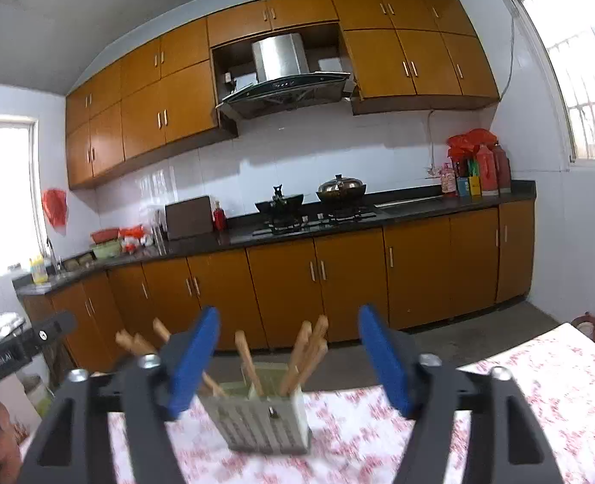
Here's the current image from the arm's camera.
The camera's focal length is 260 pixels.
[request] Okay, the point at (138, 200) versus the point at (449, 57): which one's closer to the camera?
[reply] The point at (449, 57)
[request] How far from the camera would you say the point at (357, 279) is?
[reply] Approximately 4.6 feet
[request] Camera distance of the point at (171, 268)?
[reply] Approximately 4.9 feet
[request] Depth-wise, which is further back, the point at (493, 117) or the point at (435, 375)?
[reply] The point at (493, 117)
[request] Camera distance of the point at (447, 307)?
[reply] Approximately 4.6 feet
